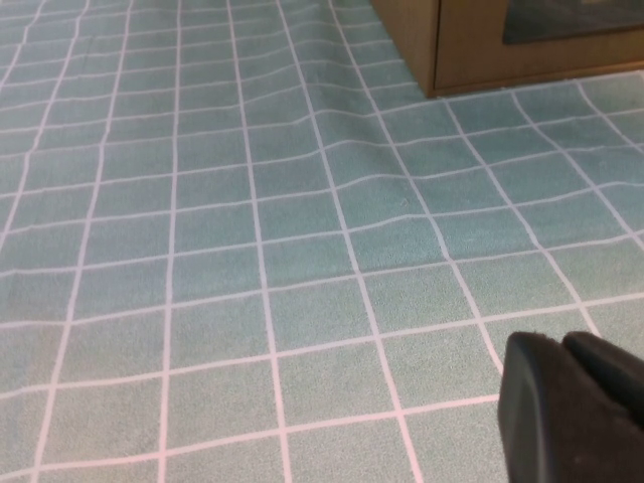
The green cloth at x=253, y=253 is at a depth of 32.3 cm.
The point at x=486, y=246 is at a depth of 31.5 cm.
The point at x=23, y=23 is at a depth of 59.8 cm.
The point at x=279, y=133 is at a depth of 41.1 cm.
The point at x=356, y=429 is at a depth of 24.2 cm.
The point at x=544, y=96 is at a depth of 42.2 cm.
